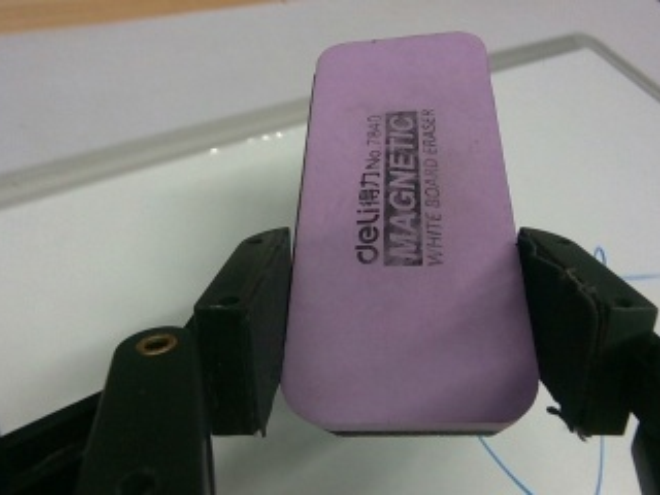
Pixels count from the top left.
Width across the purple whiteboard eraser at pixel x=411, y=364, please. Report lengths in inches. 1.8 in.
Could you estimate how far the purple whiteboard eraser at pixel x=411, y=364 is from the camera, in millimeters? 81 mm.
